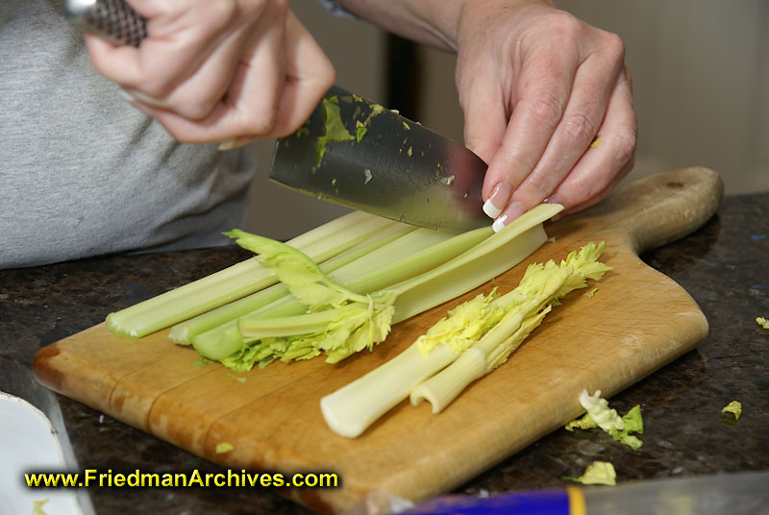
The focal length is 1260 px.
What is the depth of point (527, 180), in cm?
68.3
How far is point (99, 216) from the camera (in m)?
0.701
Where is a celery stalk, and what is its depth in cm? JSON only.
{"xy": [386, 297], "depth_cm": 58.6}
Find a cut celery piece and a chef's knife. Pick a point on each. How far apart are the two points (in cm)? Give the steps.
Cut celery piece: at (238, 278), depth ≈ 63.3 cm
Chef's knife: at (382, 164), depth ≈ 62.9 cm
Difference in the image plane ≈ 9.2 cm
Depth difference = 63.3 - 62.9 = 0.4 cm
Straight-line distance = sqrt(difference in the image plane^2 + depth difference^2) = sqrt(9.2^2 + 0.4^2) = 9.2 cm
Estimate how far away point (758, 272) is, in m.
0.704
